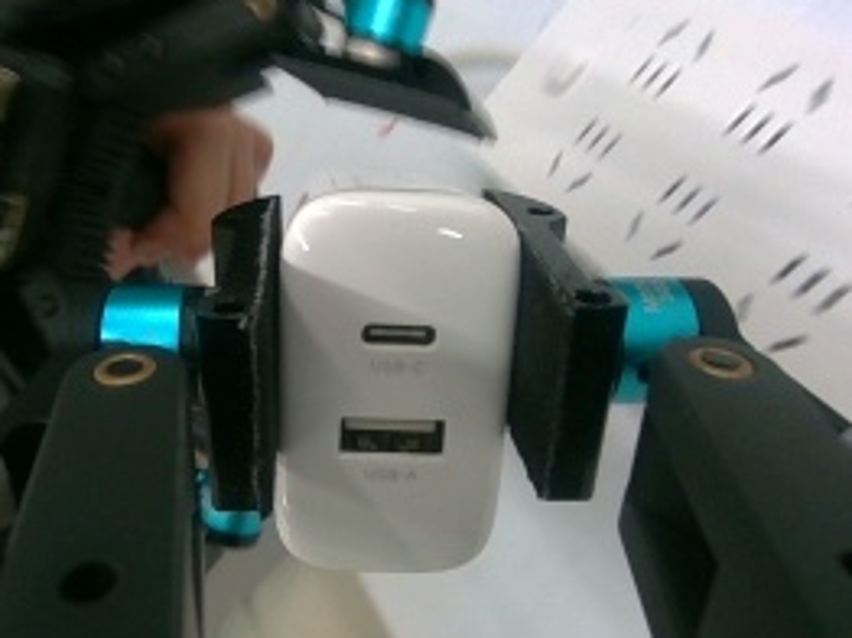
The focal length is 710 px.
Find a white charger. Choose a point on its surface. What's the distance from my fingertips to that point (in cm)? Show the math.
Where the fingertips would meet: pixel (380, 333), depth ≈ 11.2 cm
White charger: pixel (398, 258), depth ≈ 9.2 cm
Forward = object depth - fingertip depth = 9.2 - 11.2 = -2.0 cm
Right of the fingertips ≈ 0.1 cm
Down from the fingertips ≈ -1.1 cm
Total distance = √(forward² + right² + down²) = √((-2.0)² + 0.1² + (-1.1)²) = 2.3 cm
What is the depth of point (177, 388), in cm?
6.9
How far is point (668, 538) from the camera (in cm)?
7.1
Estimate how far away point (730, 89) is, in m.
0.204
